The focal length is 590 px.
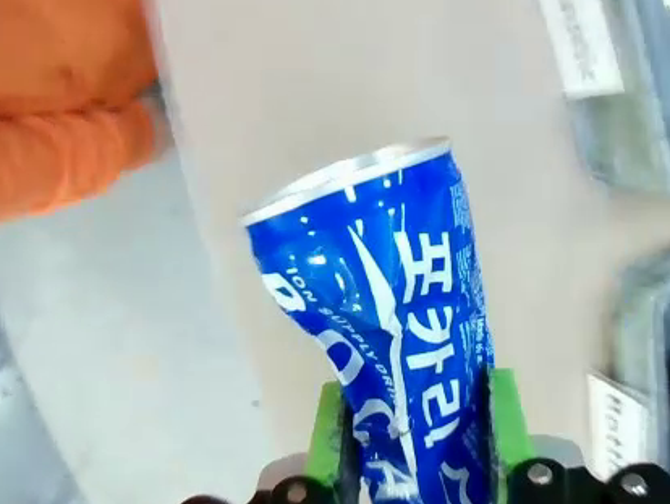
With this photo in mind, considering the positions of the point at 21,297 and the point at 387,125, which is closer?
the point at 387,125

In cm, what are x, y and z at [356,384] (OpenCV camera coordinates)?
(0.4, 2.9, 12.5)

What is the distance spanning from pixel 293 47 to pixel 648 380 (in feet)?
1.232

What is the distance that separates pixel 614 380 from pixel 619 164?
196 millimetres

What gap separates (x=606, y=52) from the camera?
347 mm

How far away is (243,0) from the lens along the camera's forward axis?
43.4cm

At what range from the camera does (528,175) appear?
17.35 inches

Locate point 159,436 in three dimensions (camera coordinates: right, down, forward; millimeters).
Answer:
(-503, 515, 1555)

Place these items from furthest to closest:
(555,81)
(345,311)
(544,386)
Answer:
(544,386) → (555,81) → (345,311)

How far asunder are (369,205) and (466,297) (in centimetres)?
3.3

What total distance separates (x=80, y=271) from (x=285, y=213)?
4.959 ft

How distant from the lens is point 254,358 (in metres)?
0.506

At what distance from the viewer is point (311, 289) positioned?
11.8 cm

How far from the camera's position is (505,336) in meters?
0.475

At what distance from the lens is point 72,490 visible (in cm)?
165.9

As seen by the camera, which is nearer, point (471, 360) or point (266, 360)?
point (471, 360)

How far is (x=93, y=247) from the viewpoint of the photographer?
1.446m

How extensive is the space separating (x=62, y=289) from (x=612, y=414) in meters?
1.431

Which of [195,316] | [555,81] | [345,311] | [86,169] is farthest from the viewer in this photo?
[195,316]

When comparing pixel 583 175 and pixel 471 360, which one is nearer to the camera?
pixel 471 360

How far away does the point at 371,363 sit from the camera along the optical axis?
4.80 inches

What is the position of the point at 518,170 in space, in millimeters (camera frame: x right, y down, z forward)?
(143, -64, 441)

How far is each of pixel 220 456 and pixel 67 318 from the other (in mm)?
569
